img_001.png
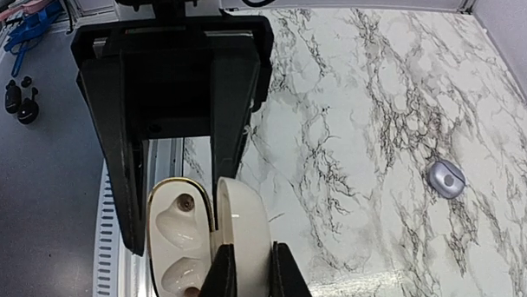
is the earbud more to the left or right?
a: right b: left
a
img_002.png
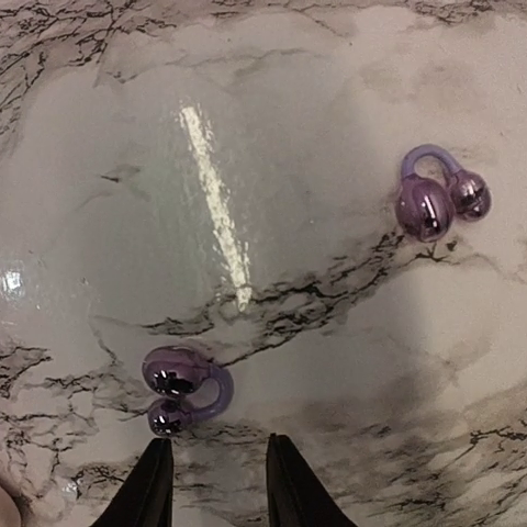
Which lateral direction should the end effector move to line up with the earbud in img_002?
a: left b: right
a
